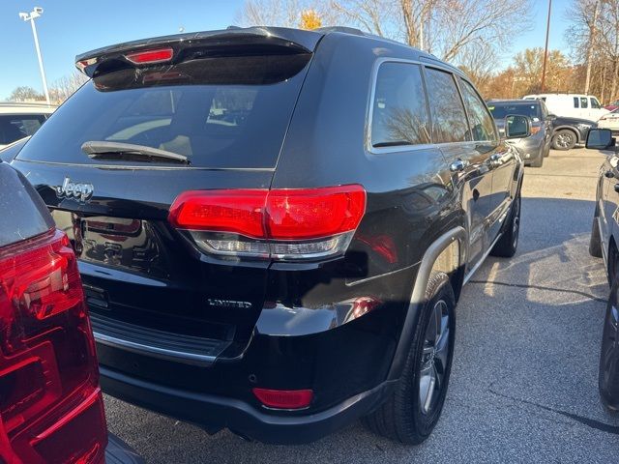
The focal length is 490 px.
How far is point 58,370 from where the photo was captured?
1.17 meters

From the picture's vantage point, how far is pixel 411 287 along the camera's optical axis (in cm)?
202

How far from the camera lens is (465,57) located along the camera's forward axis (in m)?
25.0

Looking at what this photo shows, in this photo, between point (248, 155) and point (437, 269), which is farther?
point (437, 269)

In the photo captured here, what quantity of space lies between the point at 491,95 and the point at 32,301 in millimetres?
41933

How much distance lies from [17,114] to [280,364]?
726 centimetres

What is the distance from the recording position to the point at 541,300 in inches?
162

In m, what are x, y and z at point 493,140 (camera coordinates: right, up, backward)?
(1.54, 0.76, -4.07)

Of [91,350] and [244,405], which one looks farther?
[244,405]

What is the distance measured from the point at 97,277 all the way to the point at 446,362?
1.86 m

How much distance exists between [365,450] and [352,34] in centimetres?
197

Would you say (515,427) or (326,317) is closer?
(326,317)

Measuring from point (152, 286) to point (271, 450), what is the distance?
111cm

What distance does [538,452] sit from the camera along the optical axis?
234 centimetres

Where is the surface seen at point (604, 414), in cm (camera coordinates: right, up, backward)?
(158, -98, -261)

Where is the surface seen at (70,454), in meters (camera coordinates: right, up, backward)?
(-0.60, -0.55, -1.21)

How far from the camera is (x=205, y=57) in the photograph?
205 centimetres

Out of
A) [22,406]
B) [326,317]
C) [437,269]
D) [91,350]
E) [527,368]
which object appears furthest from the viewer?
[527,368]

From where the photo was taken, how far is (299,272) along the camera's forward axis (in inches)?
64.7

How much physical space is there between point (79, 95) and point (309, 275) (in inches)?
66.8

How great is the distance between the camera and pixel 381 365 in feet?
6.30

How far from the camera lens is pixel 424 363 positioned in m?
2.42

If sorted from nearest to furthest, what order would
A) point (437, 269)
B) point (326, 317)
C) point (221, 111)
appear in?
point (326, 317) → point (221, 111) → point (437, 269)
